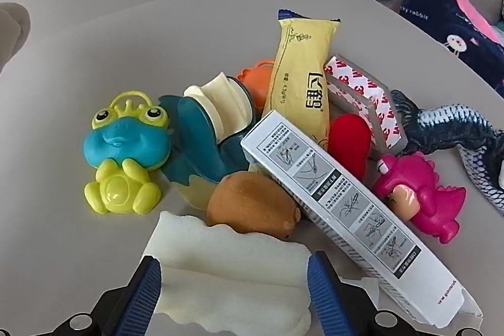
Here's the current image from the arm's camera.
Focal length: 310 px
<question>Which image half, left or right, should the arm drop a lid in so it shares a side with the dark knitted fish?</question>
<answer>right</answer>
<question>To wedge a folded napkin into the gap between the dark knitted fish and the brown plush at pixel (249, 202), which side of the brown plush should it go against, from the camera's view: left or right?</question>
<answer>right</answer>
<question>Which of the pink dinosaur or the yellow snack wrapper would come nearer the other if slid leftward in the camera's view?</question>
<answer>the pink dinosaur</answer>
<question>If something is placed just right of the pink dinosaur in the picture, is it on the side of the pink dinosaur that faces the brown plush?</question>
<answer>no</answer>
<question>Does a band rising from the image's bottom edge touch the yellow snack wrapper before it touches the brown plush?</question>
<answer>no</answer>
